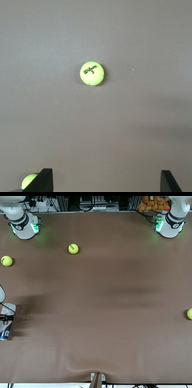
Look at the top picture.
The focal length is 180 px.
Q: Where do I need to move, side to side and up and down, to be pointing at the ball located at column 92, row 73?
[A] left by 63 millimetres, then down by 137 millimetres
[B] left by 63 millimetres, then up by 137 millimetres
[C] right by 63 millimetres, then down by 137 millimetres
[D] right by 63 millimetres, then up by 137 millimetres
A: B
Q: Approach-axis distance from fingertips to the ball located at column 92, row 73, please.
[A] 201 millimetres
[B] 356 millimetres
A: B
